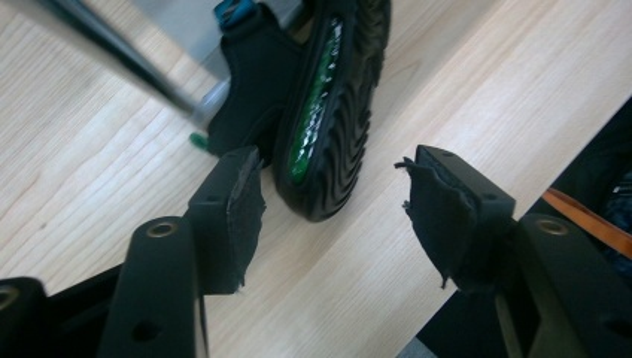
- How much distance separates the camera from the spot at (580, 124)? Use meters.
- 0.226m
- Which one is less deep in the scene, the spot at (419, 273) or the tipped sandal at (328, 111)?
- The tipped sandal at (328, 111)
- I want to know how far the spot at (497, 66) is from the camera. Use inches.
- 8.9in
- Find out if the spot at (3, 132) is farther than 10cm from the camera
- Yes
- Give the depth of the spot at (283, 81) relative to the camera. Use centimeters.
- 17.2cm
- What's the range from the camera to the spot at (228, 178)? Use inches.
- 3.5in
